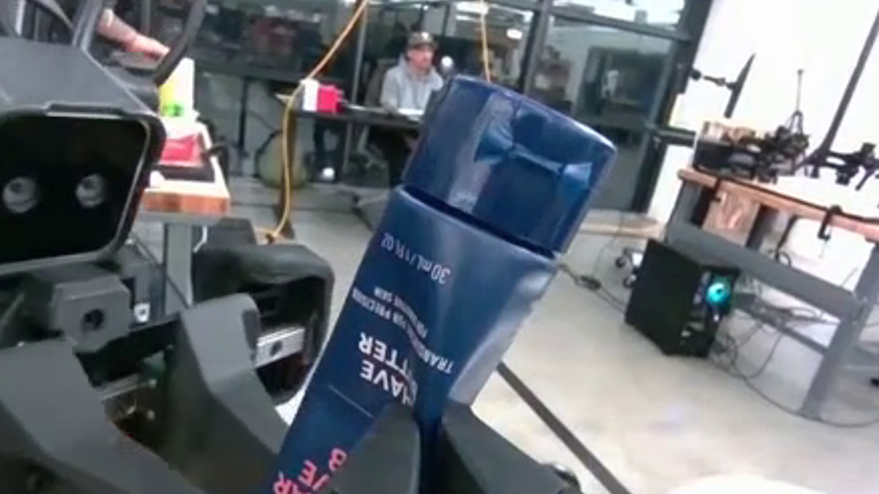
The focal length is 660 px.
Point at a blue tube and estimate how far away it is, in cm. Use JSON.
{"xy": [490, 199], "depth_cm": 9.8}
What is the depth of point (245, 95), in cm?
458.3
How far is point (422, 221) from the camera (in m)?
0.100
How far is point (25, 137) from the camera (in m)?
0.140
